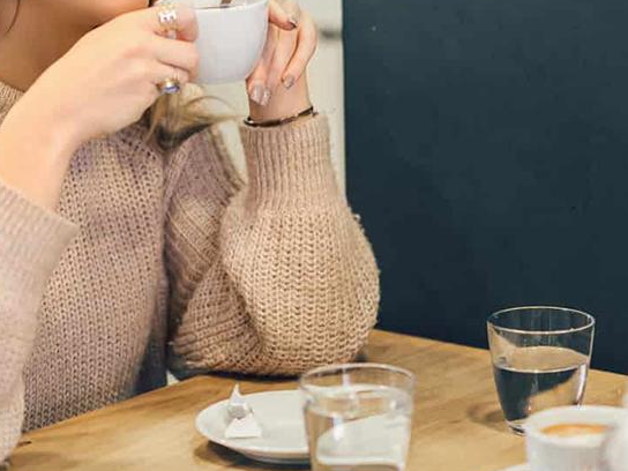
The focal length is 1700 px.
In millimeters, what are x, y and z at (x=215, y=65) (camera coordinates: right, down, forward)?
(-92, -159, 1589)

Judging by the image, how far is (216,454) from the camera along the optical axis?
4.73 feet

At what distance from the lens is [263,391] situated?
5.42 feet

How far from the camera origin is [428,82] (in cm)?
199

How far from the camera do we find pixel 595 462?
1177 mm

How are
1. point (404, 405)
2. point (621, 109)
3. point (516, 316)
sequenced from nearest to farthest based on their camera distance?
point (404, 405) < point (516, 316) < point (621, 109)

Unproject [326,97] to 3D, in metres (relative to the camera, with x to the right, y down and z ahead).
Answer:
(0.02, -0.17, 2.12)

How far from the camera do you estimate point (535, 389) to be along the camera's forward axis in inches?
57.5

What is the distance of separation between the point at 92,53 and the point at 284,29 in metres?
0.30

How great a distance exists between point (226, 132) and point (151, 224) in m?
0.63

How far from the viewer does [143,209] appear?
174 centimetres

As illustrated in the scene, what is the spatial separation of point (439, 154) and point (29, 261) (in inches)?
28.3

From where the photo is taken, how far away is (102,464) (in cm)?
142

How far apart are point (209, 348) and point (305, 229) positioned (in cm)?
15

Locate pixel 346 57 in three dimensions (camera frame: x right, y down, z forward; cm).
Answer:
(4, -22, 207)

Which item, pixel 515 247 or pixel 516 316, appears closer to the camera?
pixel 516 316

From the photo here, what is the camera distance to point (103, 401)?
173 cm

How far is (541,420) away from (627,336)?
615 millimetres

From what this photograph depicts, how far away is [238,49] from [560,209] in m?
0.48

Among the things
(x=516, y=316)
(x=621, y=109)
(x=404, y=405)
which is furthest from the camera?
(x=621, y=109)

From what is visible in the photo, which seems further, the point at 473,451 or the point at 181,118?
the point at 181,118

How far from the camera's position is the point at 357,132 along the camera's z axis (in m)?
2.09

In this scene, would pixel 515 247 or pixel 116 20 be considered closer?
pixel 116 20
